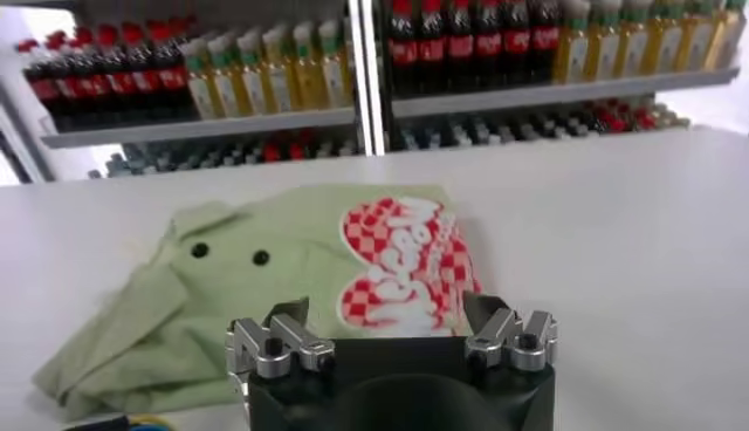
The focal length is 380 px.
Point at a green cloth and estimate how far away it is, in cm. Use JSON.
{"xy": [142, 364], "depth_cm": 23.7}
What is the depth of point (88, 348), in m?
0.253
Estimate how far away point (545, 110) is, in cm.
125.3
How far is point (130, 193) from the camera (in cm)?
50.5
